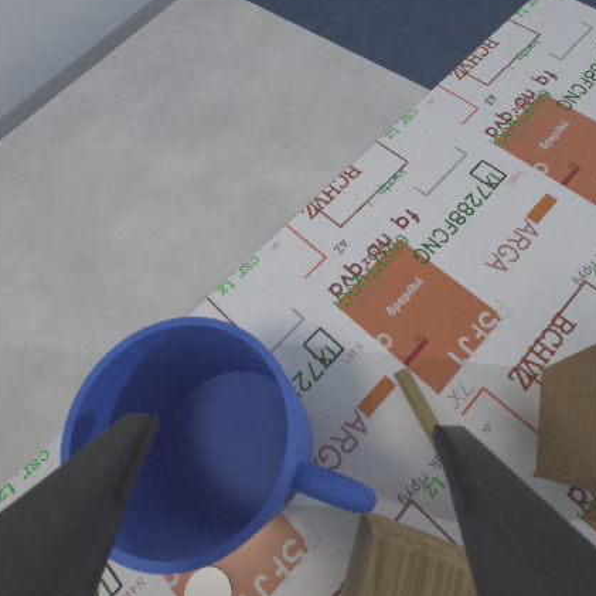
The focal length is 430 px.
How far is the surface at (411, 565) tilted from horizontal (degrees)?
0
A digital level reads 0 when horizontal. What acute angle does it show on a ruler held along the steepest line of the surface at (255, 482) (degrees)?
0
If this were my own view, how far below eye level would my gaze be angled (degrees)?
69
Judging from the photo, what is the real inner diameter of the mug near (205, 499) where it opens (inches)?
3.1
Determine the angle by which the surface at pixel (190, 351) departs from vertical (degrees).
0
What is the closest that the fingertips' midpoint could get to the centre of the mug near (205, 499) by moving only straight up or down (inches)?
1.8
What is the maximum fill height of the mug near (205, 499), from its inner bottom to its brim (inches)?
3.6
